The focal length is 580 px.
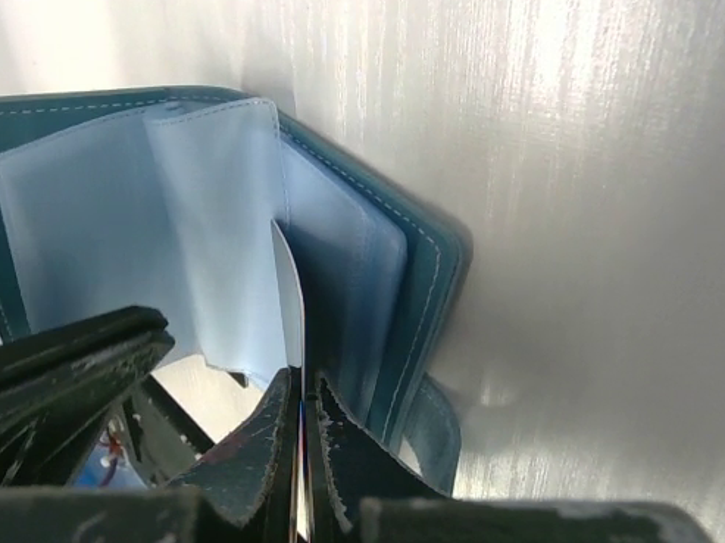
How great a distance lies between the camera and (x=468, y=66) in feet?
0.340

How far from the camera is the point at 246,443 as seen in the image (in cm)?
9.1

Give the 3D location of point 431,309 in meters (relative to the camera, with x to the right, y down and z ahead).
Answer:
(0.014, 0.008, 0.121)

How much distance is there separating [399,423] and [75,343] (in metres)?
0.085

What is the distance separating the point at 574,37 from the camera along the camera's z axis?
89 mm

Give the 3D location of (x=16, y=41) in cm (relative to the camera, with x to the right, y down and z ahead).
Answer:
(-19.6, -13.1, 31.8)

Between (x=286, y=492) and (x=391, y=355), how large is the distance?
65 millimetres

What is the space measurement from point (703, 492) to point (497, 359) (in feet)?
0.135

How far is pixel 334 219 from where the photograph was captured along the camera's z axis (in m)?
0.134

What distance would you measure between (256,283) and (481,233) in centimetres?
7.6

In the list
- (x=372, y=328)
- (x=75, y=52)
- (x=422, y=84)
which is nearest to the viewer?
(x=422, y=84)

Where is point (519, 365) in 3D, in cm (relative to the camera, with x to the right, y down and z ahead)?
(3.1, 1.9, 11.6)

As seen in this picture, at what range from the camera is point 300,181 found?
141 mm

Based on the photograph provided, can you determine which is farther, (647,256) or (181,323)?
(181,323)

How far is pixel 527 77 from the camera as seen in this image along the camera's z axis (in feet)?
0.315

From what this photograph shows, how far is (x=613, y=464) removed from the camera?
10.7 centimetres

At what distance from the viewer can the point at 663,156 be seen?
0.084 meters

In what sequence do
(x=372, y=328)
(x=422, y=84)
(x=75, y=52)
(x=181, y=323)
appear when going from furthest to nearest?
(x=75, y=52) > (x=181, y=323) > (x=372, y=328) > (x=422, y=84)

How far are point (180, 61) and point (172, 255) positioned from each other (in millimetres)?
63

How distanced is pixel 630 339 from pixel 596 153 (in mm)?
31

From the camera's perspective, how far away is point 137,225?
157 mm

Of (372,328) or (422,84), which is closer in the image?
(422,84)

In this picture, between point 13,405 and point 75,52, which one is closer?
point 13,405
